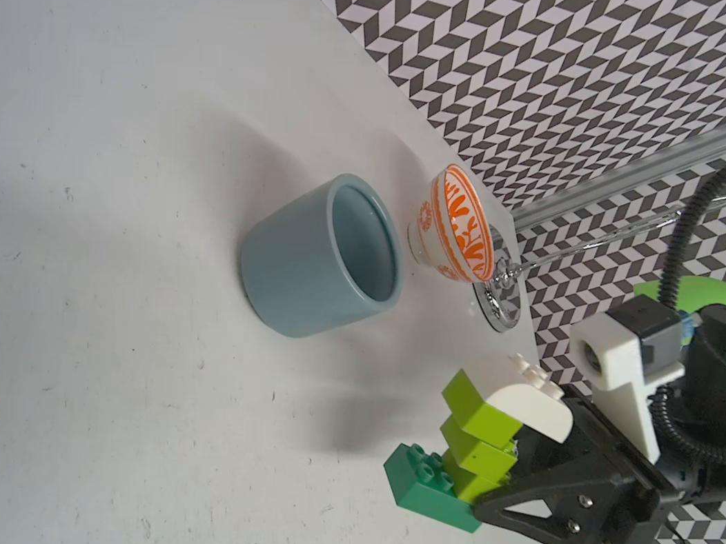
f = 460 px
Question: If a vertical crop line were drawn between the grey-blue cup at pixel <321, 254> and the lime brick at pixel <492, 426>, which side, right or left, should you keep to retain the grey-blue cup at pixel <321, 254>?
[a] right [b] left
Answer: [b] left

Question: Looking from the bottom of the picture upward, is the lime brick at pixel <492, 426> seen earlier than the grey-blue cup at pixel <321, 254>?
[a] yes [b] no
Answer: [a] yes

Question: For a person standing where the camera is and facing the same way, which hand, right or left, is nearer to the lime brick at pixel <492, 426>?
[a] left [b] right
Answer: [b] right

